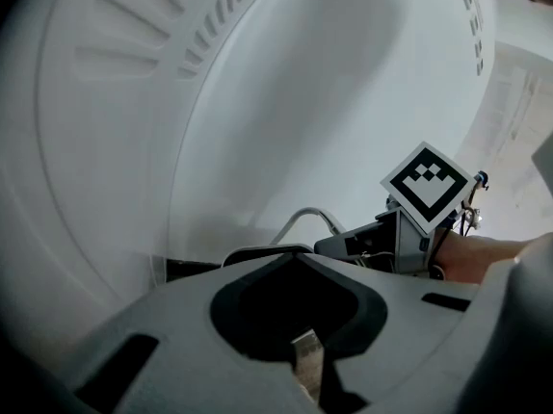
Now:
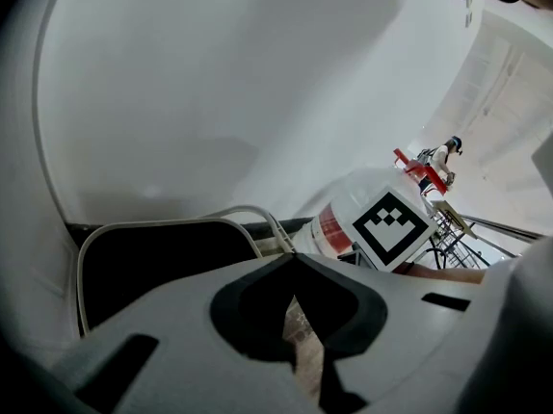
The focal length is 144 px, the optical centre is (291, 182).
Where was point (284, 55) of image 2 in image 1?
[317, 186]
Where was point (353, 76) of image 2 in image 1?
[361, 180]
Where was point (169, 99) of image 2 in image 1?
[257, 212]
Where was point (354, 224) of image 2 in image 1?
moved
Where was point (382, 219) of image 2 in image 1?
moved
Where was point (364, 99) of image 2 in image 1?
[371, 187]
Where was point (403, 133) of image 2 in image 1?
hidden
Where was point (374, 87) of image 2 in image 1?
[379, 178]
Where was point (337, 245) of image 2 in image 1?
hidden
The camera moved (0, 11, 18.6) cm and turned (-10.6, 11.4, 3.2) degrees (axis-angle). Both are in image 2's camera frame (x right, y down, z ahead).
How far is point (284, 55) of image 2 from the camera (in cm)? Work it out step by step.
Match in image 1: (317, 186)
Lens distortion: too large to triangulate
Depth by eye: about 15.3 cm
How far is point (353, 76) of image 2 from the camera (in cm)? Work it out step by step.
Match in image 1: (361, 180)
Lens distortion: too large to triangulate
Depth by eye: about 22.6 cm
